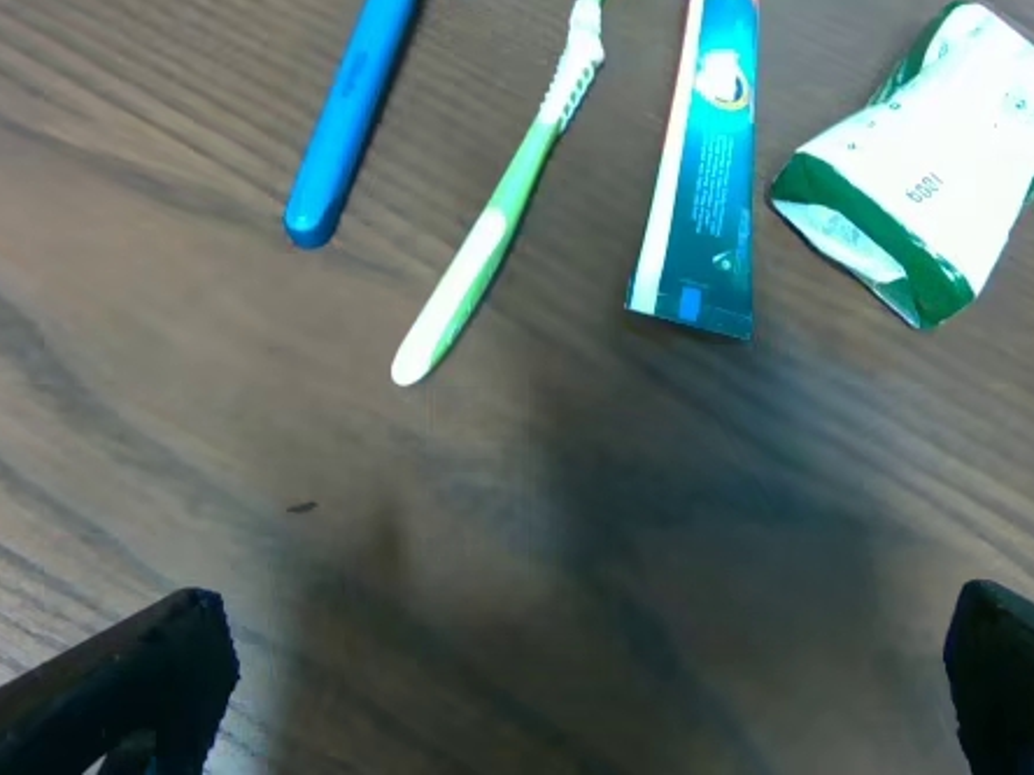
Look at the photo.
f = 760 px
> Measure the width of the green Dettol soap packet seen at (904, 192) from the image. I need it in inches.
I'd estimate 1.8 inches.
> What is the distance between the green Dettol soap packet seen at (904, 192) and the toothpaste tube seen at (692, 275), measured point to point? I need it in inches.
They're about 2.1 inches apart.
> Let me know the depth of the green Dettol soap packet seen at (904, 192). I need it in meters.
0.183 meters, roughly.
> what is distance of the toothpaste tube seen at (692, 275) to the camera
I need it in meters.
Roughly 0.191 meters.
